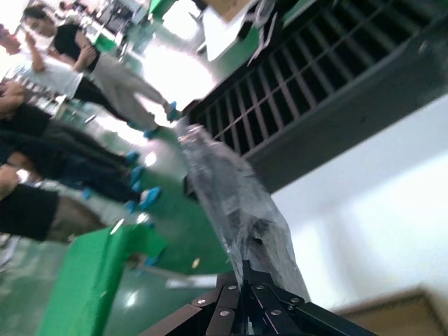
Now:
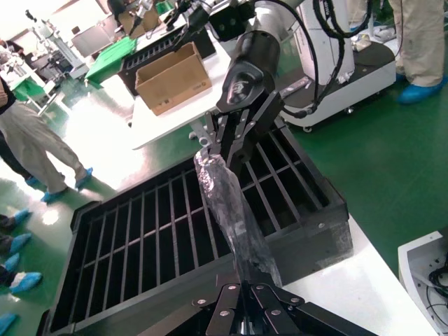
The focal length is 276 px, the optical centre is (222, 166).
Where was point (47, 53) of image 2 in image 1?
[108, 5]
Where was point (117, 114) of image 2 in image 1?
[183, 48]
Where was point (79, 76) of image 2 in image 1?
[140, 20]
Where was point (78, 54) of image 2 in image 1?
out of view
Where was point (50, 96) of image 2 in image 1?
[122, 48]
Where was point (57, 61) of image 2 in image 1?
[118, 11]
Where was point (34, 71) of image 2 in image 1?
[103, 26]
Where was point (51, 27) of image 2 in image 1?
out of view
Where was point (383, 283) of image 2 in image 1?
out of view
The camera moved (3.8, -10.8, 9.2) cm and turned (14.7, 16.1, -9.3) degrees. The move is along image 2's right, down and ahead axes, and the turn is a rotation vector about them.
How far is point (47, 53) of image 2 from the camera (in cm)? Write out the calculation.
Match in image 1: (108, 5)
Lens distortion: small
Without the rotation = (108, 5) rotated by (-14.7, -16.1, 9.3) degrees = (50, 51)
Shift in x = 50 - 47 = 3 px, too small to triangulate
Estimated depth ≈ 624.4 cm
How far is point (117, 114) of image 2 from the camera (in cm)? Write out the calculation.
Match in image 1: (183, 48)
Lens distortion: small
Without the rotation = (183, 48) rotated by (-14.7, -16.1, 9.3) degrees = (119, 109)
Shift in y = 109 - 114 = -5 px, too small to triangulate
Estimated depth ≈ 374.9 cm
